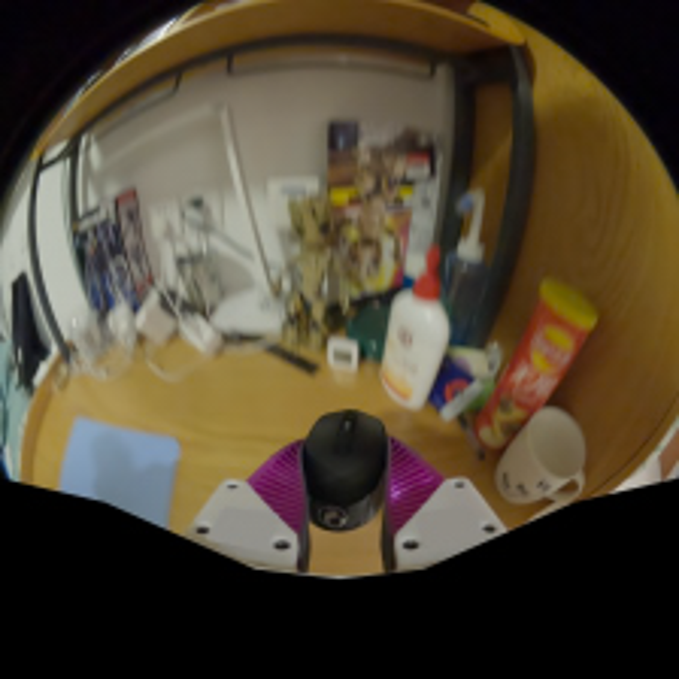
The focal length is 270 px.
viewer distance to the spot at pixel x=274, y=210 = 41 cm
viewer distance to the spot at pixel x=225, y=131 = 28 cm
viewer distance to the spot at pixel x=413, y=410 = 34 cm
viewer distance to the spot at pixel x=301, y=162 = 40 cm
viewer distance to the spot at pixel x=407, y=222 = 42 cm
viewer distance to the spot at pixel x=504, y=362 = 36 cm
